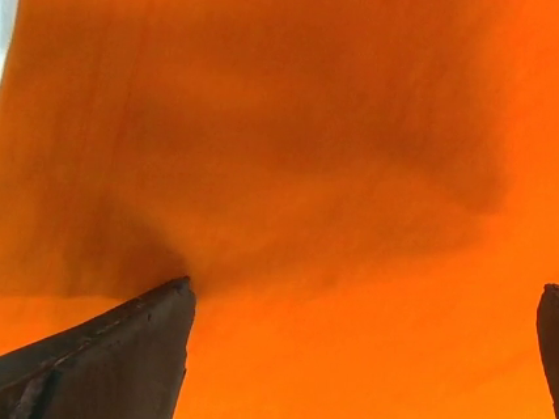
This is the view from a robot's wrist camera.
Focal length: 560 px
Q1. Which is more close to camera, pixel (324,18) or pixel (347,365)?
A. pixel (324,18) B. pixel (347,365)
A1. A. pixel (324,18)

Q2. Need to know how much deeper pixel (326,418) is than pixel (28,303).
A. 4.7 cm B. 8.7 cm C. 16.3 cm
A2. A. 4.7 cm

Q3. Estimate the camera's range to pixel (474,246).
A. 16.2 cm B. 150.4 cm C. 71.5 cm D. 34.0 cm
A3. A. 16.2 cm

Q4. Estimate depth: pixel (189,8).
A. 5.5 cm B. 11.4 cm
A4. B. 11.4 cm

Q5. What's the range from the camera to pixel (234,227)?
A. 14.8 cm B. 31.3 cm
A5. A. 14.8 cm

